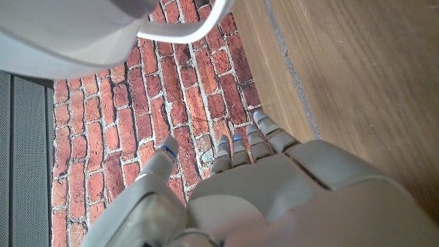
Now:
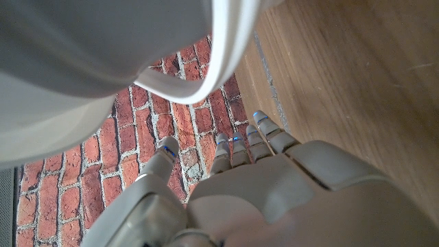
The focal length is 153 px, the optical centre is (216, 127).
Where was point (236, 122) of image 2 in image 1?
[250, 106]
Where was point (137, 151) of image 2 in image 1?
[153, 139]
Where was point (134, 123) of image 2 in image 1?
[149, 111]
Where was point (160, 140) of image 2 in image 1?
[174, 127]
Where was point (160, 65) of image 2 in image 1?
[171, 55]
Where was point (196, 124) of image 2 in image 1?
[209, 110]
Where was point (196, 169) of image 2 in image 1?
[210, 154]
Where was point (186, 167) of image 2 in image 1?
[200, 152]
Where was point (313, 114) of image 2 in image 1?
[333, 75]
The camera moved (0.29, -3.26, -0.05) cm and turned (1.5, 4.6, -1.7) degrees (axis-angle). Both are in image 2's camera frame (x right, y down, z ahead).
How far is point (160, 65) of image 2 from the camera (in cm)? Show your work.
Match in image 1: (171, 55)
Lens distortion: small, but non-square pixels can throw off triangulation
Depth: about 62.2 cm
